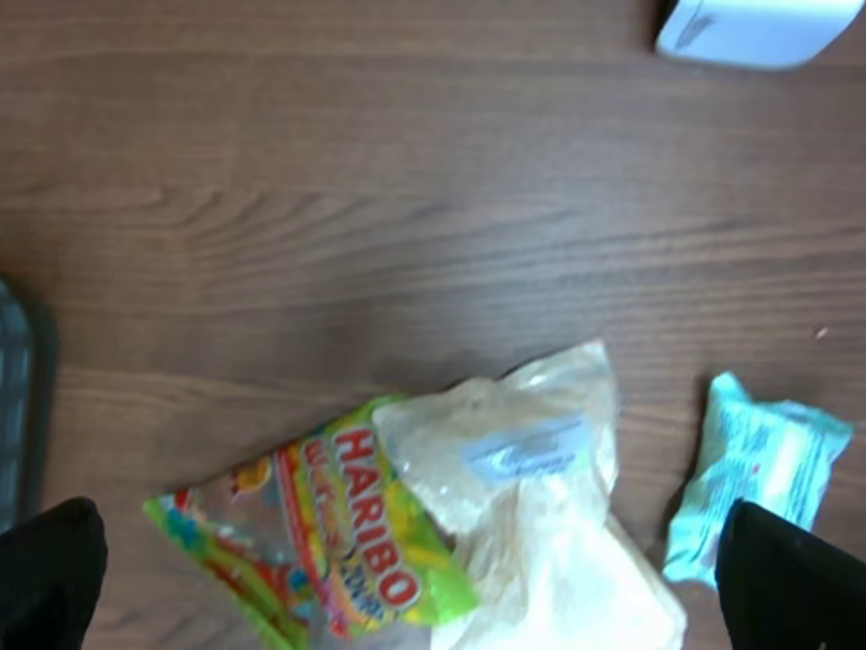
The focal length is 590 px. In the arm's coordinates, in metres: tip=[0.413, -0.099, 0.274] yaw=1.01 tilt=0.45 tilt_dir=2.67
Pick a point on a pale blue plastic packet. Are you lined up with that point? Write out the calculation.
Pale blue plastic packet: at (773, 448)
Going straight down, the gripper lands at: (421, 376)
Offset right in the image ≈ 0.196 m
Offset up in the image ≈ -0.033 m
Image right, in the arm's axes = (cos(yaw), sin(yaw)) = (cos(1.01), sin(1.01)) = (0.532, 0.847)
Image up, in the arm's axes = (-sin(yaw), cos(yaw)) = (-0.847, 0.532)
Move = offset right × image right + offset up × image up = 0.196 × (0.532, 0.847) + (-0.033) × (-0.847, 0.532) = (0.132, 0.148) m
Target = tip + move = (0.413, -0.099) + (0.132, 0.148) = (0.545, 0.049) m
Length of the move = √(0.132² + 0.148²) = 0.198 m
Lined up (within 0.02 m)? 0.198 ≥ 0.02, so no
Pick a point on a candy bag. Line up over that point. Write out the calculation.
Candy bag: at (307, 529)
Going straight down, the gripper lands at: (421, 376)
Offset right in the image ≈ -0.062 m
Offset up in the image ≈ -0.083 m
Image right, in the arm's axes = (cos(yaw), sin(yaw)) = (cos(1.01), sin(1.01)) = (0.532, 0.847)
Image up, in the arm's axes = (-sin(yaw), cos(yaw)) = (-0.847, 0.532)
Move = offset right × image right + offset up × image up = -0.062 × (0.532, 0.847) + (-0.083) × (-0.847, 0.532) = (0.037, -0.097) m
Target = tip + move = (0.413, -0.099) + (0.037, -0.097) = (0.450, -0.196) m
Length of the move = √(0.037² + (-0.097)²) = 0.104 m
Lined up to begin with (within 0.02 m)? 0.104 ≥ 0.02, so no
